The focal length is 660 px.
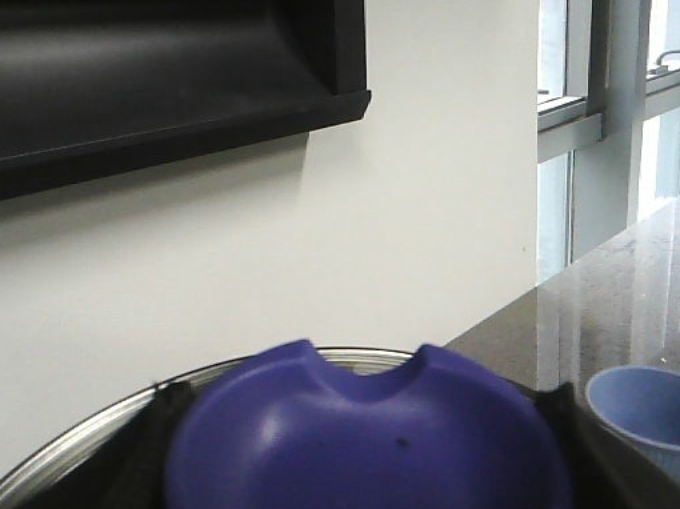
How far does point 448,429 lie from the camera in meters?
0.105

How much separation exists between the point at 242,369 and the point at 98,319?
1.279 feet

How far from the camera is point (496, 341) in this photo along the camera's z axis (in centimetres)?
77.3

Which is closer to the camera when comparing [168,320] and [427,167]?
[168,320]

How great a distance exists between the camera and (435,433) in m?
0.105

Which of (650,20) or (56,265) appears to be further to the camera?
(650,20)

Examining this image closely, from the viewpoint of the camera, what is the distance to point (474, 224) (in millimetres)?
771

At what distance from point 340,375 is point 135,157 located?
0.311 m

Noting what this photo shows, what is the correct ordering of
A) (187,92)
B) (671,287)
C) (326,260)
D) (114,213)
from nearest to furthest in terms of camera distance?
(187,92) → (114,213) → (326,260) → (671,287)

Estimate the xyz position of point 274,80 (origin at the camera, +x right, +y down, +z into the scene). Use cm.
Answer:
(-4.7, -12.4, 47.2)

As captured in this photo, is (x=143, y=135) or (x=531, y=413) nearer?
(x=531, y=413)

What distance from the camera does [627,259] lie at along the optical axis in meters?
0.962

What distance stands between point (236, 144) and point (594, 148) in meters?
1.435

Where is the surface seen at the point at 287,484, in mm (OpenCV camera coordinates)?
(-8, 34, 99)

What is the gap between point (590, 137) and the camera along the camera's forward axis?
1.621 meters

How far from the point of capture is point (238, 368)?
11.1 centimetres

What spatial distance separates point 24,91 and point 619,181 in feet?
5.117

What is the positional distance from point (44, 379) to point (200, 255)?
137 mm

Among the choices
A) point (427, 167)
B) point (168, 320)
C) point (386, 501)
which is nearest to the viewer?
point (386, 501)

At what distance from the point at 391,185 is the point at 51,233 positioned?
327 mm

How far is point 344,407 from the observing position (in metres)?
0.111

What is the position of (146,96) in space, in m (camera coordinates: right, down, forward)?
(-0.118, -0.097, 0.409)

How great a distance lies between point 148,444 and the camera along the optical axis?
0.304 ft
